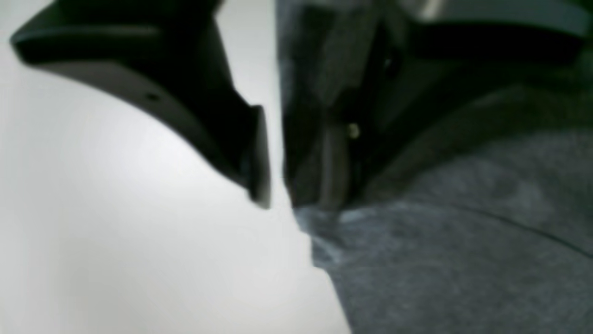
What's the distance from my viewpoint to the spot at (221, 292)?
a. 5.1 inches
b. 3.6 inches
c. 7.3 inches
a
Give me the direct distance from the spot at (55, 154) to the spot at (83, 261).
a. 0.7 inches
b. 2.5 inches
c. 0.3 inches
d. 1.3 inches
b
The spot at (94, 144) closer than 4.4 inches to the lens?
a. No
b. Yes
a
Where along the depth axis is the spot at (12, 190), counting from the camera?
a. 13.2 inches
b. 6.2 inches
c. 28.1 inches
b
